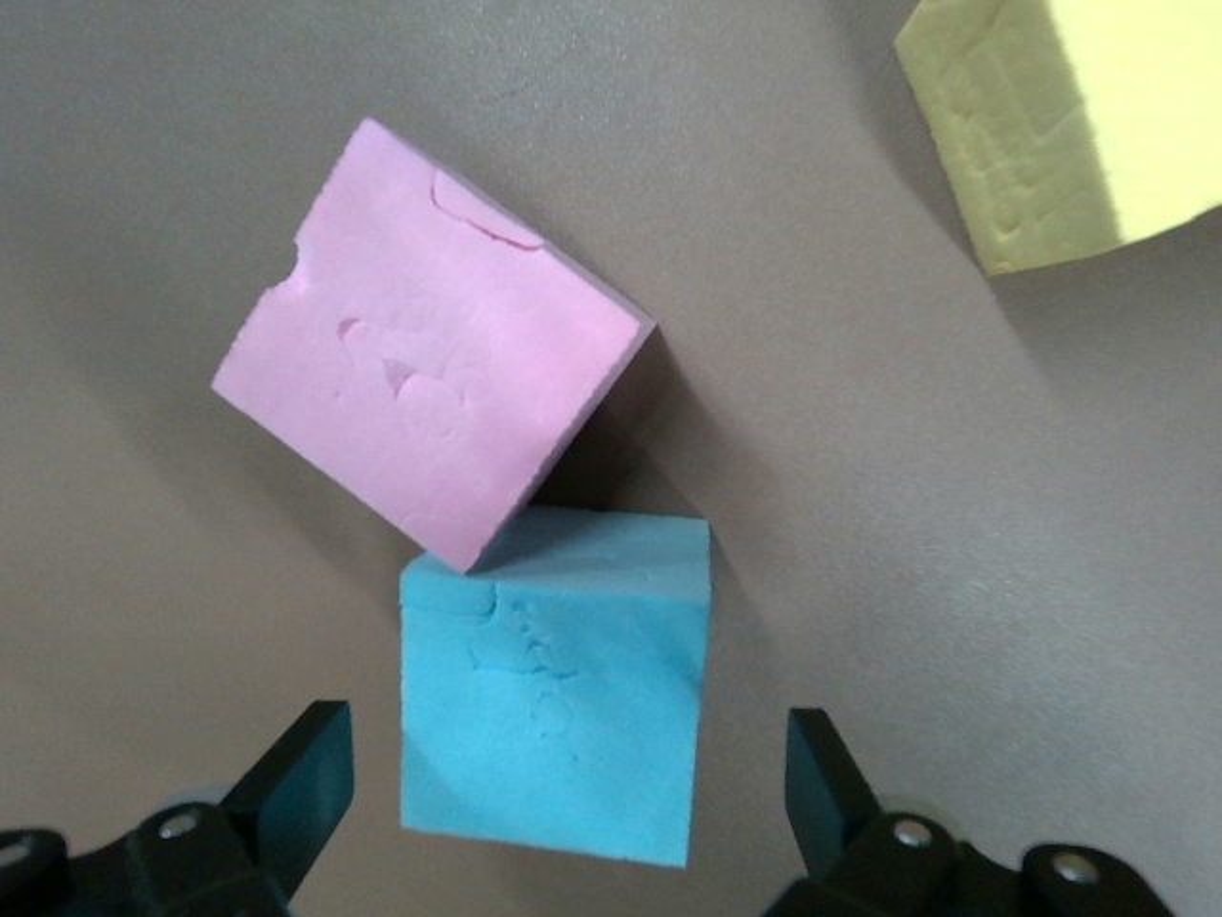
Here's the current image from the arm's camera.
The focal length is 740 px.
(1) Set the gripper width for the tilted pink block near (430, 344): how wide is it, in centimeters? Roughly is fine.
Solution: 6 cm
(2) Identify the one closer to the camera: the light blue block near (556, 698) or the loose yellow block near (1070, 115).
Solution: the loose yellow block
